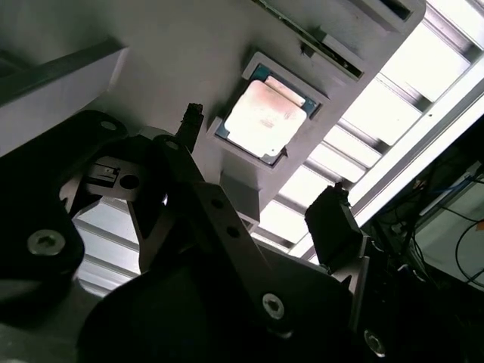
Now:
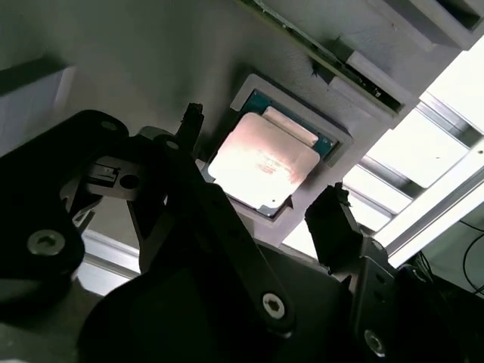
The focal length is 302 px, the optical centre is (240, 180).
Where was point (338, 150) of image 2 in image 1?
[320, 110]
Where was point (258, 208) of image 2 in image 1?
[261, 157]
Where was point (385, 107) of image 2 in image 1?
[351, 74]
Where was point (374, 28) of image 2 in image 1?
[344, 19]
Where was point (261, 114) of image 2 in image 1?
[263, 81]
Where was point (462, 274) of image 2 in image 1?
[455, 264]
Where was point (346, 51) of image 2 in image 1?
[322, 34]
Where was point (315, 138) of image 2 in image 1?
[303, 100]
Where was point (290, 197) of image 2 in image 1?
[285, 147]
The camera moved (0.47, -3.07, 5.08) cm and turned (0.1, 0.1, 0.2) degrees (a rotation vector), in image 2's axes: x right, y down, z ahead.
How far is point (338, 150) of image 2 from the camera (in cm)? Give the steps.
Match in image 1: (320, 110)
Lens distortion: small
With the camera's turn undone = (320, 110) rotated by (-0.1, -0.1, -0.2) degrees = (319, 110)
Disparity in y = 110 - 150 = -40 px
Pixels from centre = 110 - 180 = -70 px
Depth = (focal length * move down - pixels from centre * move ahead) / disparity = (302 * (-3.07) - (-70) * 5.08) / (-40) = (-927.14 - (-355.6)) / (-40) = -571.54 / (-40) = 14.3 cm
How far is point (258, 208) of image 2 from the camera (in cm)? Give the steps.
Match in image 1: (261, 157)
Lens distortion: small
With the camera's turn undone = (261, 157) rotated by (-0.1, -0.1, -0.2) degrees = (260, 157)
Disparity in y = 157 - 208 = -51 px
Pixels from centre = 157 - 180 = -23 px
Depth = (focal length * move down - pixels from centre * move ahead) / disparity = (302 * (-3.07) - (-23) * 5.08) / (-51) = (-927.14 - (-116.84)) / (-51) = -810.3 / (-51) = 15.9 cm
